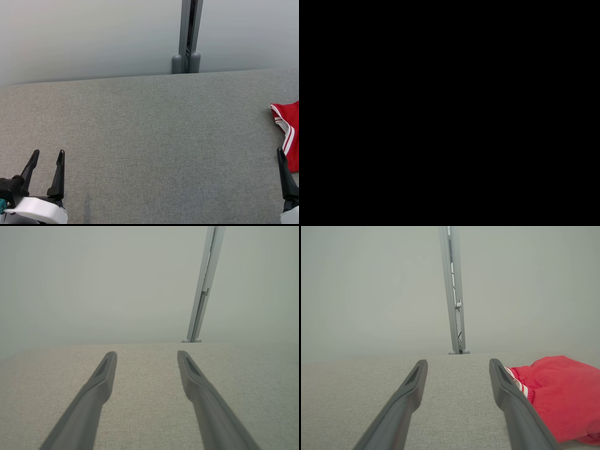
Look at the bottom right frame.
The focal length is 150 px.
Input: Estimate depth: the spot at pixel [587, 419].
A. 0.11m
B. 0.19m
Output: B. 0.19m
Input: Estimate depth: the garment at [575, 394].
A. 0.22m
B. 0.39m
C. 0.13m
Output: A. 0.22m
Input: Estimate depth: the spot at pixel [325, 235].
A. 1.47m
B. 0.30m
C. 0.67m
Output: C. 0.67m
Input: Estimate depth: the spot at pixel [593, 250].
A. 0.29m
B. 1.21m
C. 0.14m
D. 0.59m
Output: D. 0.59m
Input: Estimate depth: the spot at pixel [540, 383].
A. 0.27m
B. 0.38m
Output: A. 0.27m
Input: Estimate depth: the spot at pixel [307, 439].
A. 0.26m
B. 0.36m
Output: A. 0.26m
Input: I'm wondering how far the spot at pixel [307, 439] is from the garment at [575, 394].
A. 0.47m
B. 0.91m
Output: A. 0.47m
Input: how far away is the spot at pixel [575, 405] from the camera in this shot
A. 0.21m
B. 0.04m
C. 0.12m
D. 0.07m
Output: A. 0.21m
